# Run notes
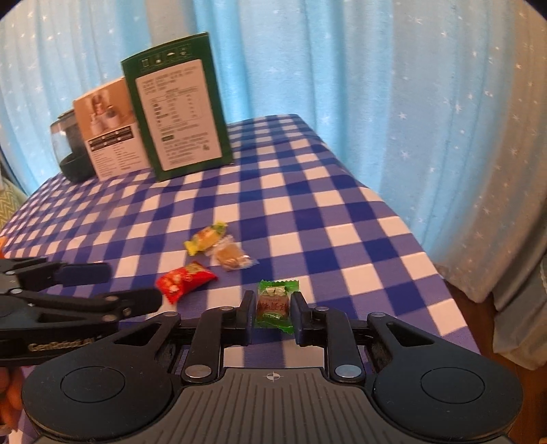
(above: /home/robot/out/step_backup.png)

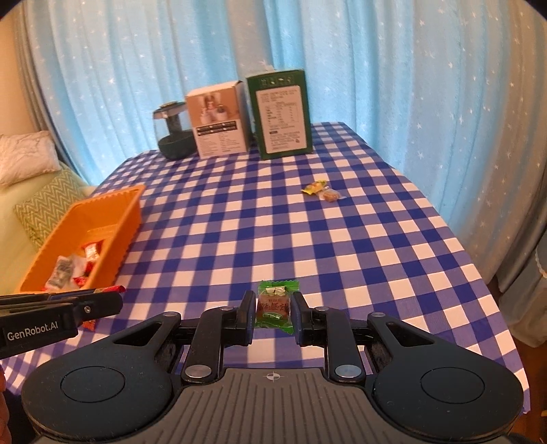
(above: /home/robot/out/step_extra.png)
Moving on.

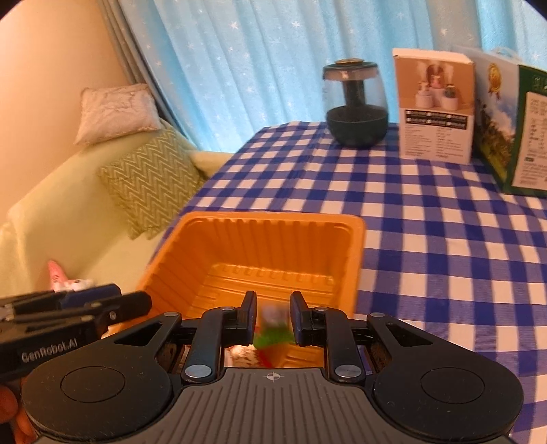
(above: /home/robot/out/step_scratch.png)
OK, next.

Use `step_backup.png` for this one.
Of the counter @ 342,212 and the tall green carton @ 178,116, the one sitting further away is the tall green carton.
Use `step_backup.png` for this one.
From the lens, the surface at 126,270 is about 9.2 in away.
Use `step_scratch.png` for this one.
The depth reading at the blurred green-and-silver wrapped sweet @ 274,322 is 5.2 in.
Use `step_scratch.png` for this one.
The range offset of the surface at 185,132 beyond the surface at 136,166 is 11.0 in.
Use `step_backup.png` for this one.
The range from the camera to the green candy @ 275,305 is 5.4 in.
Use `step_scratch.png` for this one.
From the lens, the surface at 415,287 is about 9.0 in away.
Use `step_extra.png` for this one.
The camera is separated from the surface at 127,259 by 15.3 in.
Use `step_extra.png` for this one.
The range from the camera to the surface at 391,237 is 13.5 in.
